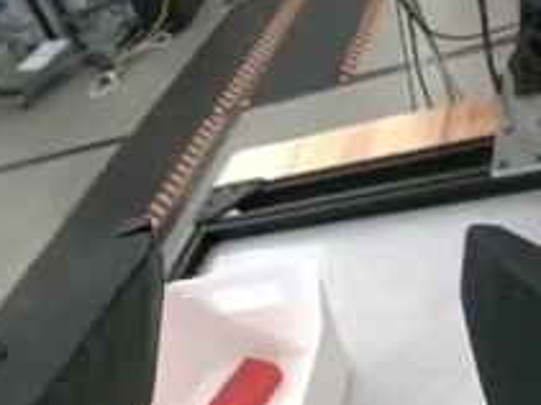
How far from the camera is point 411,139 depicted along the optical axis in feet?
2.66

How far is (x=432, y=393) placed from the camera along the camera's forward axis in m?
0.55

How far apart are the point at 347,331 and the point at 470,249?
54.0 cm

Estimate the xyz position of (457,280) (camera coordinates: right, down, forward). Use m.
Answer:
(0.138, 0.056, 0.632)

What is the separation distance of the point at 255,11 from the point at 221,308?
12.193ft

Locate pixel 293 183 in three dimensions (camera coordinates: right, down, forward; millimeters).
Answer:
(22, -21, 838)

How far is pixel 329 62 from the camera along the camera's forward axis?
10.651 ft

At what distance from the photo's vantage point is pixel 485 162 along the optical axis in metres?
0.73

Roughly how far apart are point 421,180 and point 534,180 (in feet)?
0.35

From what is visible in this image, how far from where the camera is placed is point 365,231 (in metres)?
0.73

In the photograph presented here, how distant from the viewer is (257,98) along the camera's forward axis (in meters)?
3.26

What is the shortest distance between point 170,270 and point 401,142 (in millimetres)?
257

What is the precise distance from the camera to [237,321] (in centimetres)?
62.2

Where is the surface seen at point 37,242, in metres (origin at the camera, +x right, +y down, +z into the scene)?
(-0.857, 0.141, 3.047)

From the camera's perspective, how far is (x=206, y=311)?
0.62 metres

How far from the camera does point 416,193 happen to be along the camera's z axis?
72.6cm
